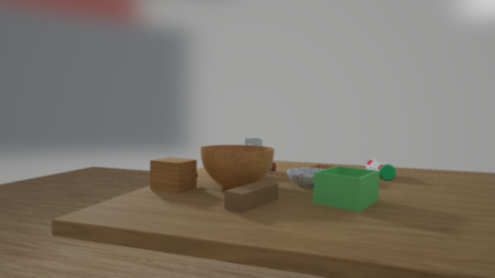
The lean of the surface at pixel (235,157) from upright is 4°.
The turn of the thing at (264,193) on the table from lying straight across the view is 54°.
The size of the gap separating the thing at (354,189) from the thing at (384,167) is 246 mm.
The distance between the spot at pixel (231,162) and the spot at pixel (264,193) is 123 mm.
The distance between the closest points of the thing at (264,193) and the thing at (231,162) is 35 mm.
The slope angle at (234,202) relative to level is 90°.
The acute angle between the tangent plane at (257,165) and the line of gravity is 15°.
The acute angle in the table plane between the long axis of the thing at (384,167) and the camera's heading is 3°.
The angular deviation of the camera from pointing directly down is 86°.
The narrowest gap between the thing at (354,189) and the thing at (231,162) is 135 mm.
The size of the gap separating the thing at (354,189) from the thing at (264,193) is 79 mm.
